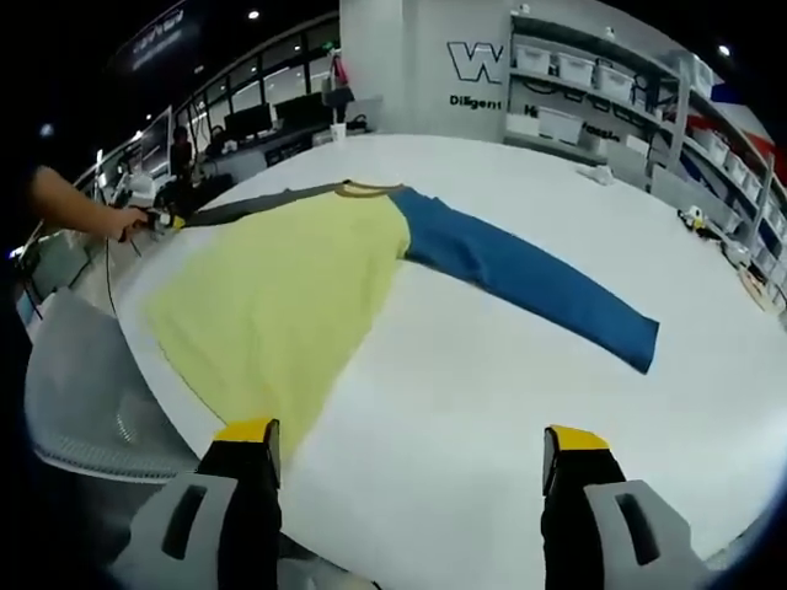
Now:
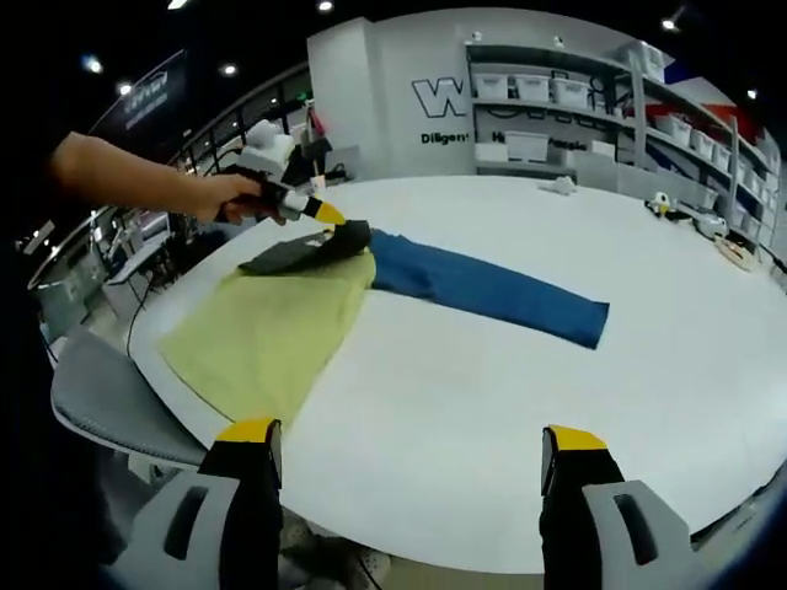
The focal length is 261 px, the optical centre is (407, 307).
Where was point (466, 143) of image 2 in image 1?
[497, 111]
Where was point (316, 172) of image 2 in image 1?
[335, 120]
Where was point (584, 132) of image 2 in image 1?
[620, 124]
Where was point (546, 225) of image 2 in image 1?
[589, 215]
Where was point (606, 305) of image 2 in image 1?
[657, 324]
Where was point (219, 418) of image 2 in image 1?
[208, 414]
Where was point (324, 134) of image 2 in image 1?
[347, 83]
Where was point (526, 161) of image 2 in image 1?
[557, 140]
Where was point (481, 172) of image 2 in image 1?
[509, 143]
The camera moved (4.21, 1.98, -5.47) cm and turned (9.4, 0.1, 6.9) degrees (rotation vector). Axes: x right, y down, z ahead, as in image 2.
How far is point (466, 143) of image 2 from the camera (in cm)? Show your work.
Match in image 1: (497, 111)
Lens distortion: too large to triangulate
Depth by eye ~ 222.2 cm
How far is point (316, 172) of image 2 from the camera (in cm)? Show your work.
Match in image 1: (335, 120)
Lens distortion: too large to triangulate
Depth by eye ~ 242.4 cm
